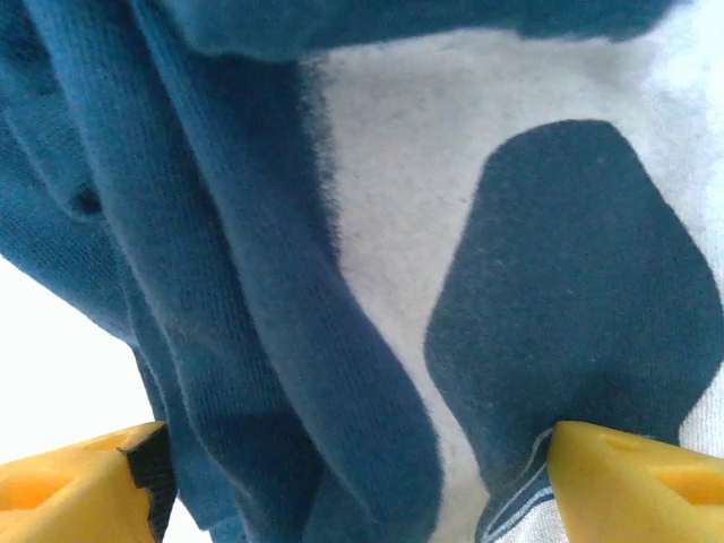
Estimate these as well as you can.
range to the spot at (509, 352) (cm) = 9.1
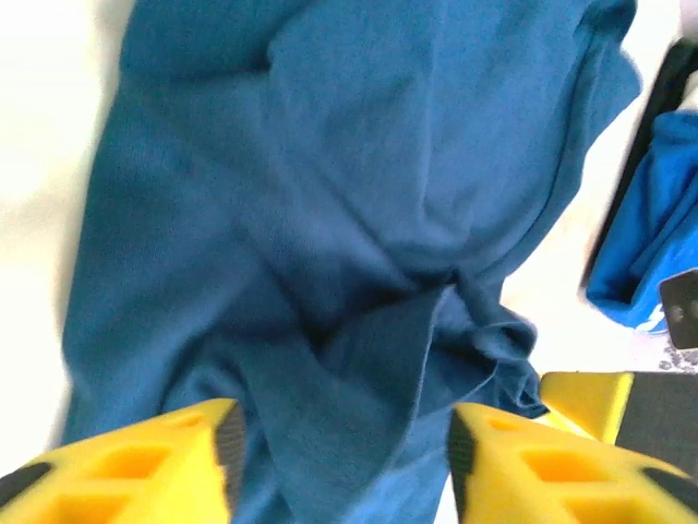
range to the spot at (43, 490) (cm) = 5.8
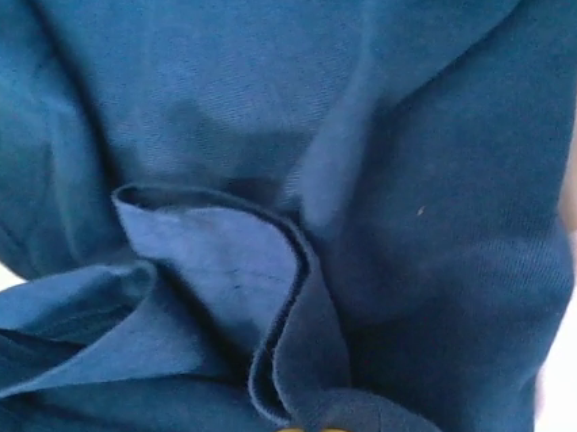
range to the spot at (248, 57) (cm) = 13.2
